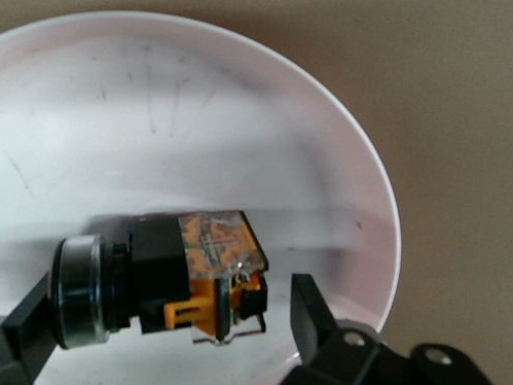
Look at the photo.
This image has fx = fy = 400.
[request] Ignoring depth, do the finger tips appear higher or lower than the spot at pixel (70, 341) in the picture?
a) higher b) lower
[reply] a) higher
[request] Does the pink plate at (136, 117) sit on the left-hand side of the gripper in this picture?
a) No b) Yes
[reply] b) Yes
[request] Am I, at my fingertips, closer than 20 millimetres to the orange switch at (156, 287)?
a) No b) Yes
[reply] a) No
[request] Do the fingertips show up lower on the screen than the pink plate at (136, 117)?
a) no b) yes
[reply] b) yes
